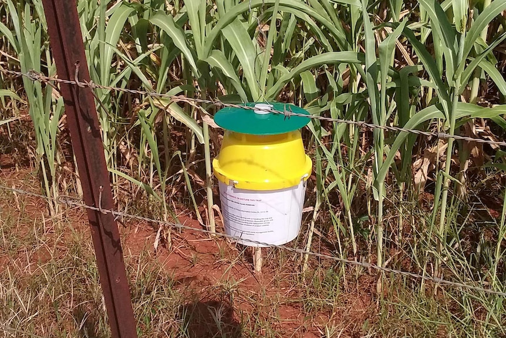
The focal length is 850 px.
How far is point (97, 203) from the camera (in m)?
1.383
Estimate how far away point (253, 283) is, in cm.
200.6
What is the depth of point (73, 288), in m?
1.898
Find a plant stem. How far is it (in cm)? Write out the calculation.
Position in the image: (448, 159)
Endpoints: (436, 275), (464, 30)
Apparent size = sqrt((464 - 436)^2 + (275 - 30)^2) = 247 px
Physical size: about 48.4 cm
Depth = focal length * physical size / apparent size = 850 * 48.4 / 247 = 166.6 cm
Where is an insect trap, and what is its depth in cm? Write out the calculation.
Position in the image: (262, 174)
Endpoints: (259, 270), (260, 104)
Apparent size = sqrt((260 - 259)^2 + (270 - 104)^2) = 166 px
Physical size: about 26.7 cm
Depth = focal length * physical size / apparent size = 850 * 26.7 / 166 = 136.7 cm
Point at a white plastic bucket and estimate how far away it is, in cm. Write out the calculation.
Position in the image: (262, 214)
Endpoints: (222, 213), (302, 214)
Apparent size = sqrt((302 - 222)^2 + (214 - 213)^2) = 80 px
Physical size: about 13.1 cm
Depth = focal length * physical size / apparent size = 850 * 13.1 / 80 = 139.2 cm
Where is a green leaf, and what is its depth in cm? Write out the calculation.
Position in the image: (422, 119)
Endpoints: (375, 178), (503, 108)
Apparent size = sqrt((503 - 375)^2 + (178 - 108)^2) = 146 px
Physical size: about 28.1 cm
Depth = focal length * physical size / apparent size = 850 * 28.1 / 146 = 163.6 cm
